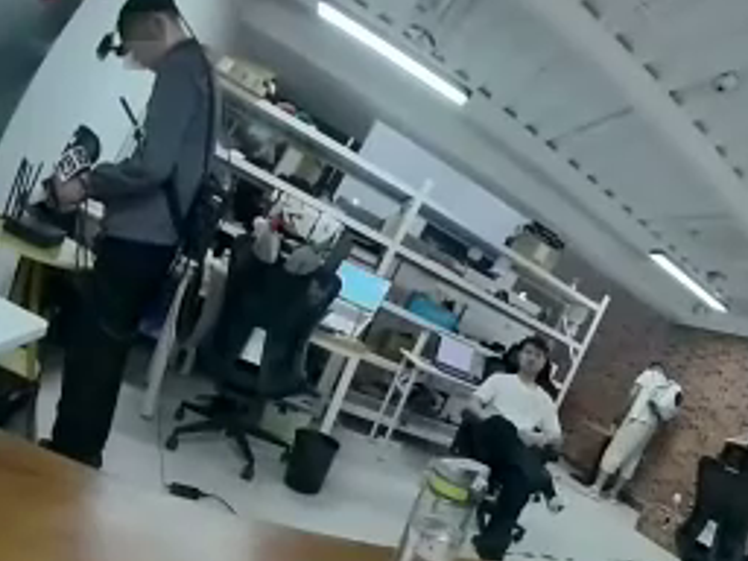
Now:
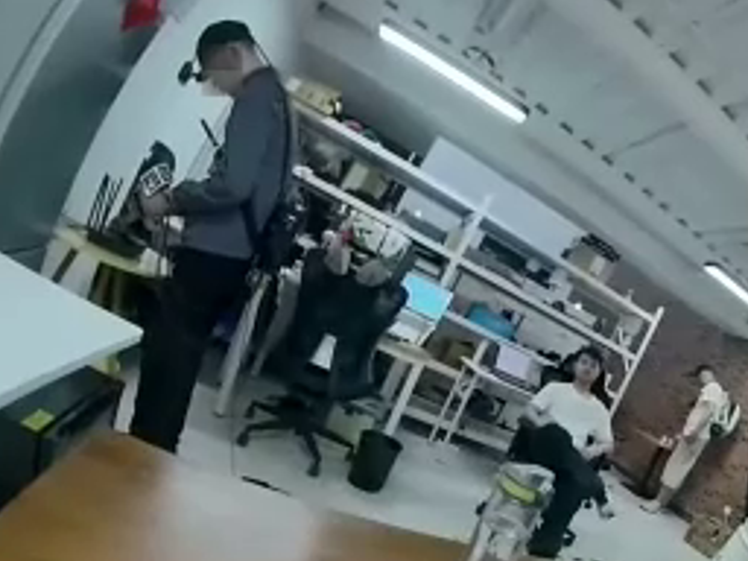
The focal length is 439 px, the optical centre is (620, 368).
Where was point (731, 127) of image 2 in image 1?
[678, 112]
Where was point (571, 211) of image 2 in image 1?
[514, 198]
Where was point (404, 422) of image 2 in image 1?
[342, 418]
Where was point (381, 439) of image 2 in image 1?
[317, 438]
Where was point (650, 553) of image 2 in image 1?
[600, 545]
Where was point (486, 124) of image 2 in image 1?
[427, 107]
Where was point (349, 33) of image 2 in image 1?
[287, 12]
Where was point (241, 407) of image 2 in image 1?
[169, 408]
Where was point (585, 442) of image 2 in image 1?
[532, 434]
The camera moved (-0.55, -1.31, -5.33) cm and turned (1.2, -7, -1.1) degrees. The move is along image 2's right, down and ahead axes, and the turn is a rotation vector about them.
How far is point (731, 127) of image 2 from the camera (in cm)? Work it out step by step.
In image 1: (678, 112)
Lens distortion: too large to triangulate
Depth ≈ 255.8 cm
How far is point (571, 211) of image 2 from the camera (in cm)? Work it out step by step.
In image 1: (514, 198)
Lens distortion: too large to triangulate
Depth ≈ 424.0 cm
